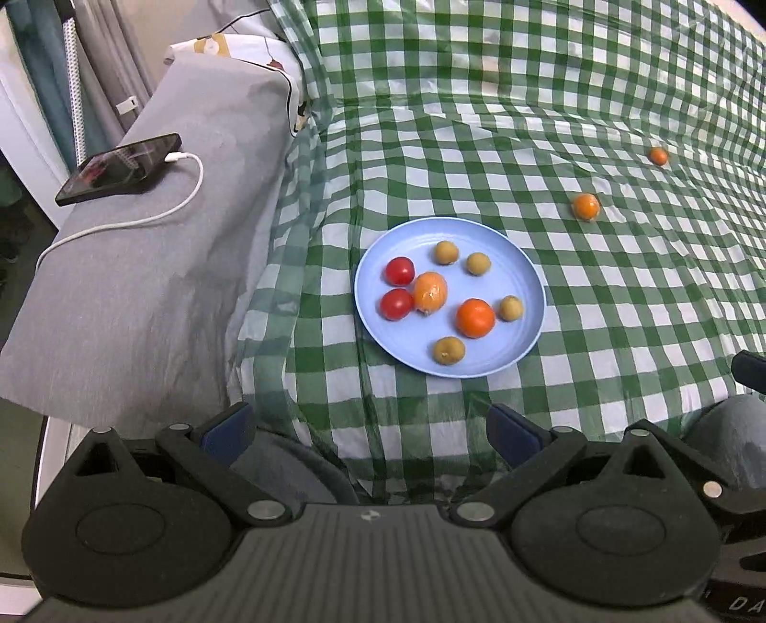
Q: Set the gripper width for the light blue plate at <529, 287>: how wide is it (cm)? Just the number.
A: 19.6
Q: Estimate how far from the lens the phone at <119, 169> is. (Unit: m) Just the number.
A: 0.256
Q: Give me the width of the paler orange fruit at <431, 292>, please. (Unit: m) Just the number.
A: 0.035
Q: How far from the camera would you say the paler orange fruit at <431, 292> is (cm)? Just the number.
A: 33.8
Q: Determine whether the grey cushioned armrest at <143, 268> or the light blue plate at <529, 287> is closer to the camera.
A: grey cushioned armrest
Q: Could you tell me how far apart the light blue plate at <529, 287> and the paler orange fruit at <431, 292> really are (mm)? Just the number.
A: 113
